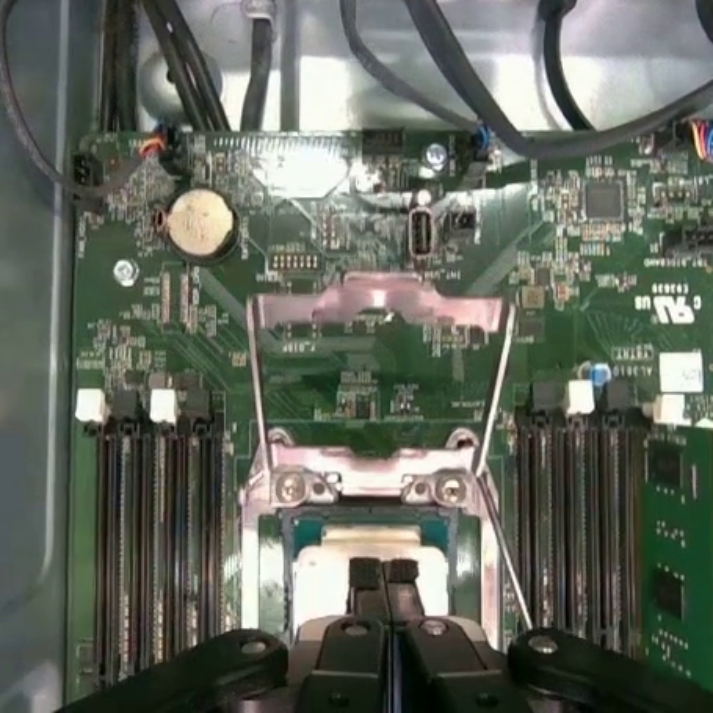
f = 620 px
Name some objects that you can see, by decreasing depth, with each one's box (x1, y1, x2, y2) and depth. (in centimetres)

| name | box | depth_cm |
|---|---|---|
| black memory slot | [197, 436, 224, 642] | 18.4 |
| black memory slot | [514, 417, 541, 624] | 18.3 |
| black memory slot | [533, 418, 558, 627] | 18.3 |
| black memory slot | [564, 417, 595, 636] | 18.2 |
| black memory slot | [585, 422, 608, 644] | 18.1 |
| metal CPU socket bracket | [241, 273, 531, 638] | 18.1 |
| black memory slot | [619, 428, 644, 657] | 18.0 |

